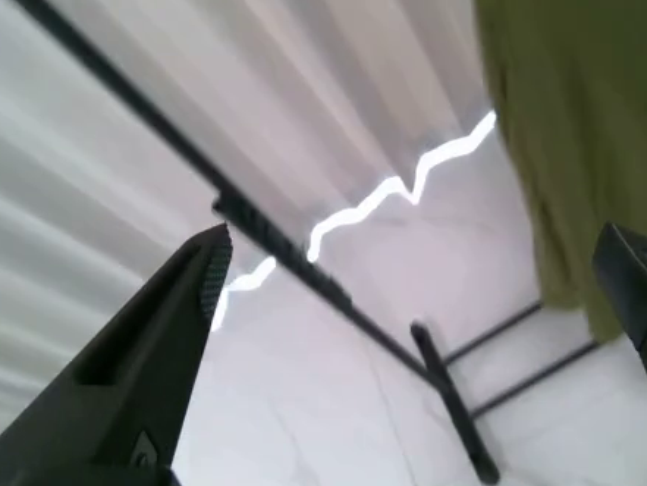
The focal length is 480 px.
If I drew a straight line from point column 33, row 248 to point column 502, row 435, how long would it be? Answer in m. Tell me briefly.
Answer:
About 1.27 metres apart.
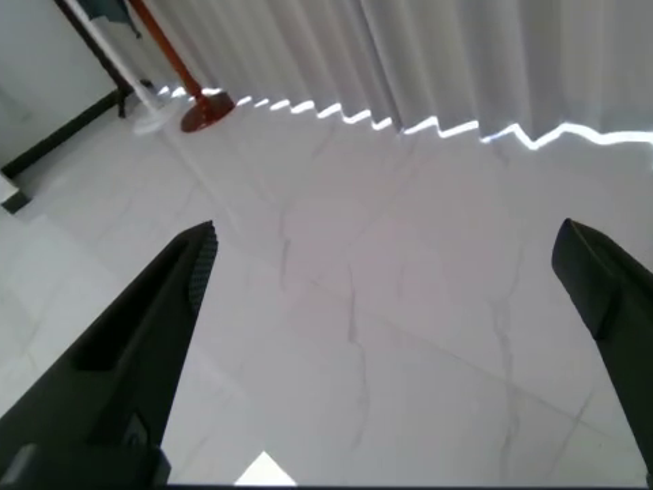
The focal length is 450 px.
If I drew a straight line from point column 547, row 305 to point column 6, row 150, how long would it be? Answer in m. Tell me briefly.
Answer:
About 3.46 metres apart.
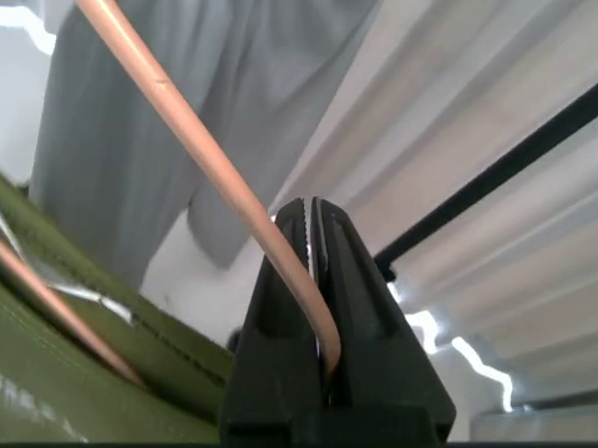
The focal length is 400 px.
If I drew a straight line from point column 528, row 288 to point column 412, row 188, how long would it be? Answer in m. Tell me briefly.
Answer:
About 0.48 metres apart.
